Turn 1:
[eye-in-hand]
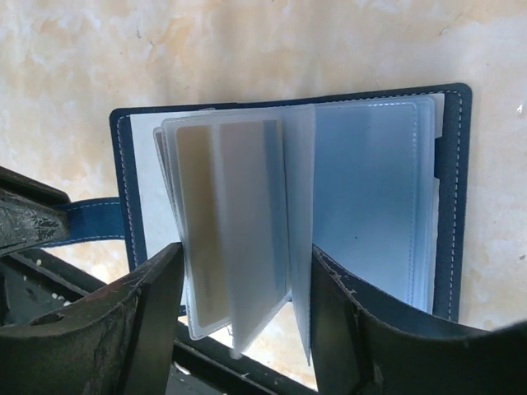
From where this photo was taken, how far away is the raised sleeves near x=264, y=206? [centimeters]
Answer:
15.1
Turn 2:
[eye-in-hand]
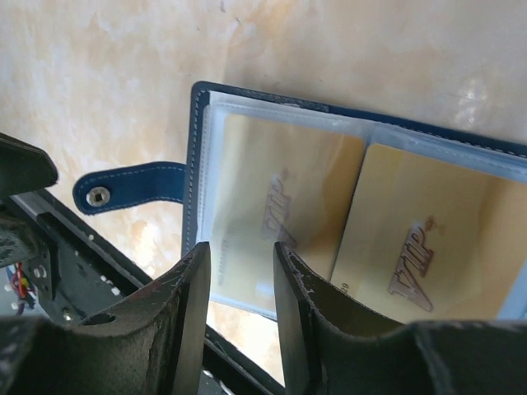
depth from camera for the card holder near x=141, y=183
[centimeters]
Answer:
16.0
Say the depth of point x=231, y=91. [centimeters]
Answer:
14.1
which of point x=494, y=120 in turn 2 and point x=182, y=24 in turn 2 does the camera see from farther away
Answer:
point x=182, y=24 in turn 2
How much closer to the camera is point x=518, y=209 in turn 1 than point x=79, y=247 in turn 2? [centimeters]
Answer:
18.0
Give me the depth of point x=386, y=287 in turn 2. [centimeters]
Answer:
13.2
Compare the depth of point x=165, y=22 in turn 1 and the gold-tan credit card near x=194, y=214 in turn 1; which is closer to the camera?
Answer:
gold-tan credit card near x=194, y=214 in turn 1
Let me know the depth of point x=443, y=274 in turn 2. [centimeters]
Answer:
11.9
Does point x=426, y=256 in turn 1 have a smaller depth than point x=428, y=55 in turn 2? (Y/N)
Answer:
N.
